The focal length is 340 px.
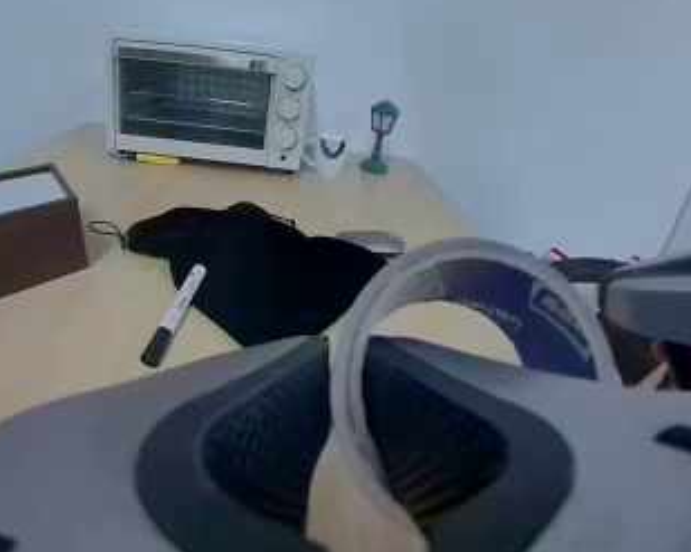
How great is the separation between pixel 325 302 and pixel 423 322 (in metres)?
0.12

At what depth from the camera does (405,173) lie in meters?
0.86

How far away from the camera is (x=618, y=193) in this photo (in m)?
1.19

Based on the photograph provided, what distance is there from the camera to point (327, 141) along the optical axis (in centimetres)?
68.4

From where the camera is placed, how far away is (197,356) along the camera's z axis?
32.2 centimetres

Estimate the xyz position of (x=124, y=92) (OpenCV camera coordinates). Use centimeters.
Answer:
(-45.1, -33.7, 52.8)

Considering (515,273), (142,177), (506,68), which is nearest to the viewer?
(515,273)

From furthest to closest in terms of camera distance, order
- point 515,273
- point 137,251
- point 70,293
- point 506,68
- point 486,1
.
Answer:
point 506,68, point 486,1, point 137,251, point 70,293, point 515,273

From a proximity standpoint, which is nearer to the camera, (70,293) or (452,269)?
(452,269)

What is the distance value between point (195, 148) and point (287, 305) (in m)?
0.44

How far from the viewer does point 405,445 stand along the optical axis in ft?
0.32

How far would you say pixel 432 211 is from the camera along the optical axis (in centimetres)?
69.2

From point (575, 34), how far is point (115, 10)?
4.613ft

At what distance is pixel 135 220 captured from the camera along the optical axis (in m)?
0.46

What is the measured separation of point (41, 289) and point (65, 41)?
2.680 ft

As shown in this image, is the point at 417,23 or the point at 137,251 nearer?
the point at 137,251

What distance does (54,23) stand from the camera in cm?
56.7

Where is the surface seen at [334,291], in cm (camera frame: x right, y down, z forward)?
(-1.3, 1.9, 42.1)

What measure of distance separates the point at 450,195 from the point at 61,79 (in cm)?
126.0

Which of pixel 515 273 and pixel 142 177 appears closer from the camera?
pixel 515 273

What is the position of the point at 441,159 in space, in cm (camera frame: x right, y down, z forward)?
(30.5, -35.0, 98.3)

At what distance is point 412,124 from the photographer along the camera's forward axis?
0.90 metres

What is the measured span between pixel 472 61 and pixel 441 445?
40.35 inches
